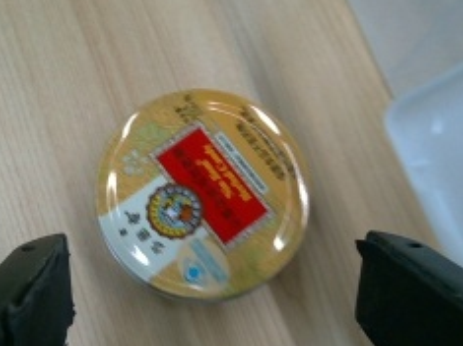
Q: How much jaw opening does the round tin seen at <203, 193> require? (Unit: millimeters) Return JSON.
A: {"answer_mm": 66}
Q: What's the depth to the round tin seen at <203, 193>? (Unit: millimeters) Return JSON.
A: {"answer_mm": 136}
